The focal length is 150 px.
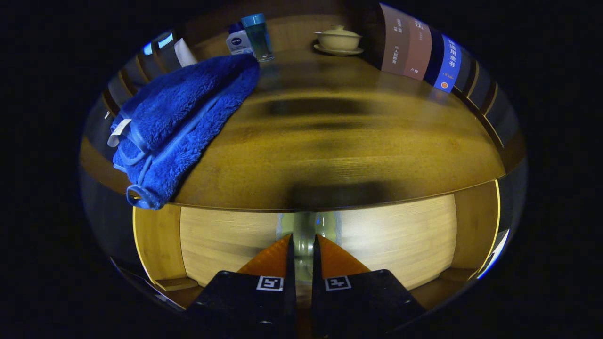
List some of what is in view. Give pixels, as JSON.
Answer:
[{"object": "shiny metal drawer handle", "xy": [306, 225]}, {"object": "white bottle", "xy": [238, 41]}, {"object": "teal tumbler", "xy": [258, 36]}]

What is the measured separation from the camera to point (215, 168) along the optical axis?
99 millimetres

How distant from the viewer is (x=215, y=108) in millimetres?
103

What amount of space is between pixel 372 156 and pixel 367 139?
1.5 centimetres

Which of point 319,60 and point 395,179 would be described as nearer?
point 395,179

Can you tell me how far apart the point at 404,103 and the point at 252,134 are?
0.146 metres

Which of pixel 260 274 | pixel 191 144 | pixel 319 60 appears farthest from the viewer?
pixel 319 60

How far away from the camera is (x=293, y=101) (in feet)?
0.396

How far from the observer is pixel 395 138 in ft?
0.312

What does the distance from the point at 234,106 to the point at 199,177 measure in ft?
0.261

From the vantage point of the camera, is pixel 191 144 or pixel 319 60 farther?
pixel 319 60

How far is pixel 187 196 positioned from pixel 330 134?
118 millimetres

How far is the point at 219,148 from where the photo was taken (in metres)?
0.106

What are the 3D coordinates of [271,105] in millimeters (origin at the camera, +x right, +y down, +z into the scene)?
(-30, -72, 122)

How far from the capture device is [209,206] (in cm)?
8.6

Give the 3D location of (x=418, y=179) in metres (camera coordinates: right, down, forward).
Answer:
(0.074, 0.002, 0.081)

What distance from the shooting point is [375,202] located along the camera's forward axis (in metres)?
0.079

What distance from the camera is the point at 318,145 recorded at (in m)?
0.098
